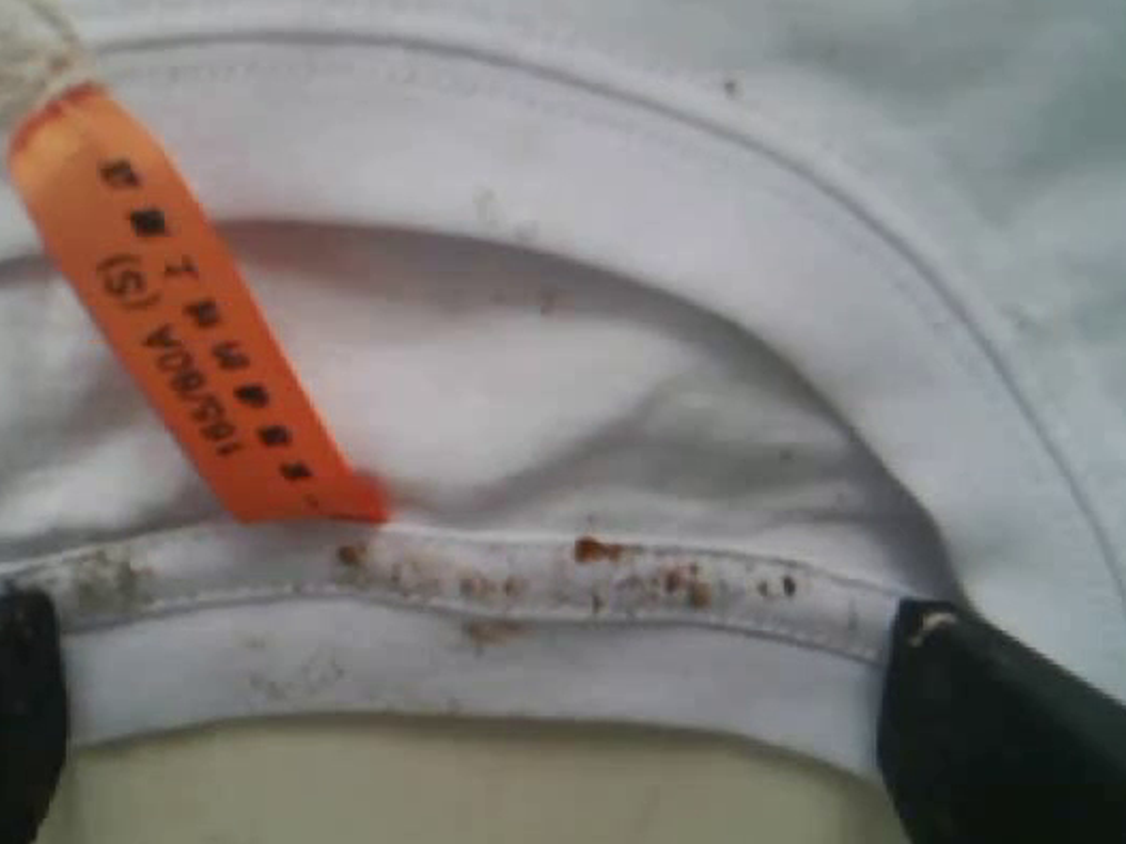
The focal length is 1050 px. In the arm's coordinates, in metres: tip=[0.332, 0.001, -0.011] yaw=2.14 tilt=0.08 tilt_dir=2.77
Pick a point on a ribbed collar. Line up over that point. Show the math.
Ribbed collar: at (494, 622)
Going straight down, the gripper lands at: (480, 657)
Error right in the image ~ 0.001 m
Error up in the image ~ 0.005 m
Image right, in the arm's axes = (cos(yaw), sin(yaw)) = (cos(2.14), sin(2.14)) = (-0.539, 0.842)
Image up, in the arm's axes = (-sin(yaw), cos(yaw)) = (-0.842, -0.539)
Move = error right * image right + error up * image up = 0.001 * (-0.539, 0.842) + 0.005 * (-0.842, -0.539) = (-0.005, -0.002) m
New position = tip + move = (0.332, 0.001) + (-0.005, -0.002) = (0.327, -0.001) m
Length of the move = sqrt((-0.005)**2 + (-0.002)**2) = 0.005 m
Lined up already (within 0.02 m)? 0.005 < 0.02, so yes
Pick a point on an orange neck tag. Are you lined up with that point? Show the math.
Orange neck tag: at (184, 304)
Going straight down, the gripper lands at: (480, 657)
Error right in the image ~ -0.029 m
Error up in the image ~ 0.046 m
Image right, in the arm's axes = (cos(yaw), sin(yaw)) = (cos(2.14), sin(2.14)) = (-0.539, 0.842)
Image up, in the arm's axes = (-sin(yaw), cos(yaw)) = (-0.842, -0.539)
Move = error right * image right + error up * image up = -0.029 * (-0.539, 0.842) + 0.046 * (-0.842, -0.539) = (-0.023, -0.049) m
New position = tip + move = (0.332, 0.001) + (-0.023, -0.049) = (0.309, -0.048) m
Length of the move = sqrt((-0.023)**2 + (-0.049)**2) = 0.054 m
Lined up (within 0.02 m)? 0.054 >= 0.02, so no
